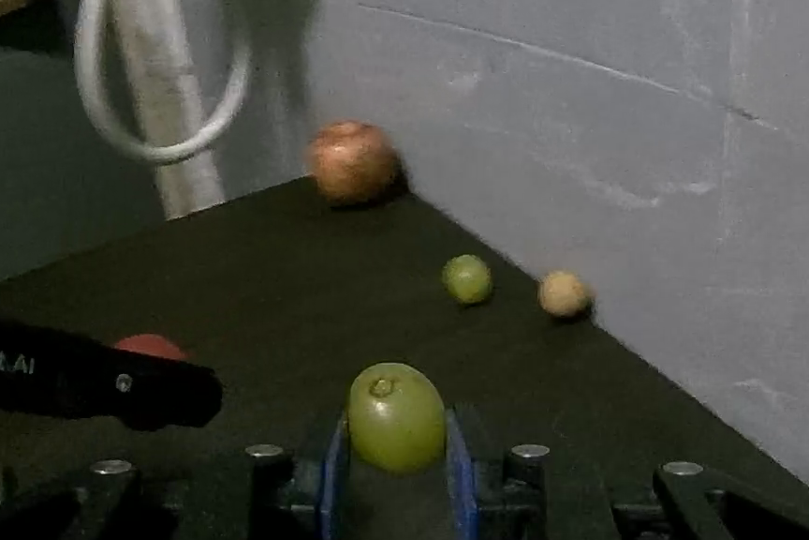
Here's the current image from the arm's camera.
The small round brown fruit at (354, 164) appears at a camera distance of 19.4 inches.
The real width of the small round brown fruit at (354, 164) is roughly 2.4 inches.
